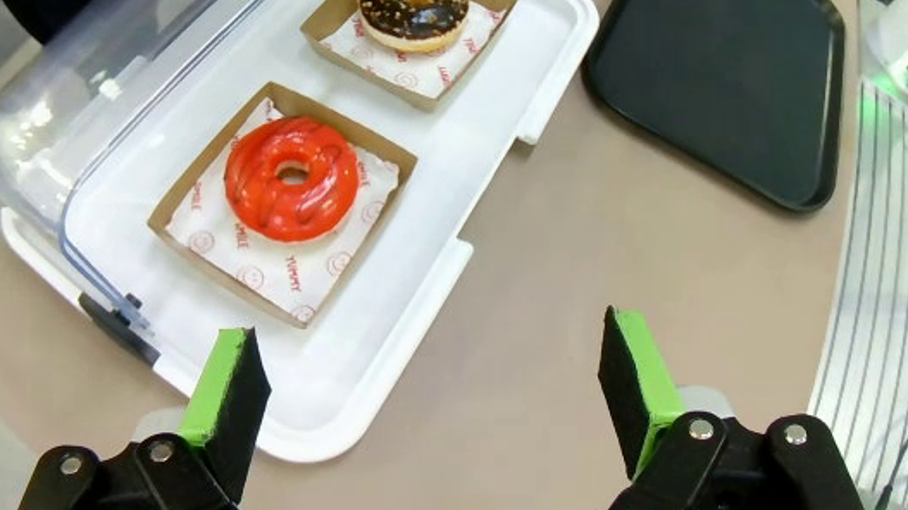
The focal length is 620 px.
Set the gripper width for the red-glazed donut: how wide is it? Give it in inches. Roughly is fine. Roughly 4 in
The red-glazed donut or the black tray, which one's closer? The red-glazed donut
